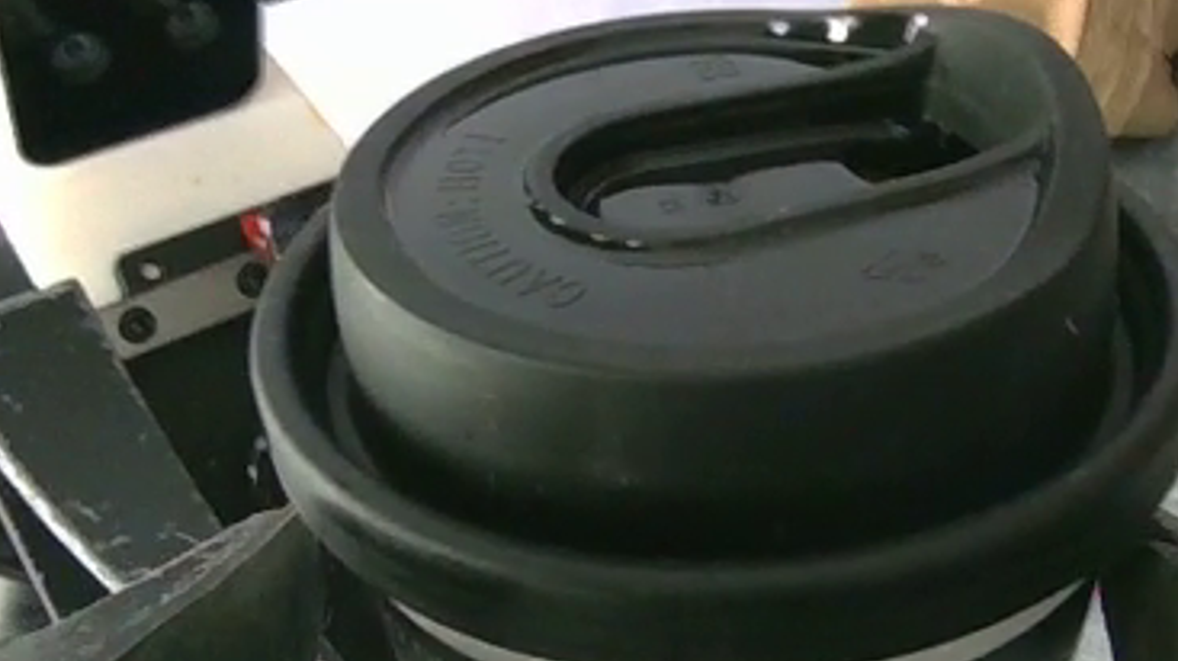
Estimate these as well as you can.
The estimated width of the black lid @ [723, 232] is 2.4 in.
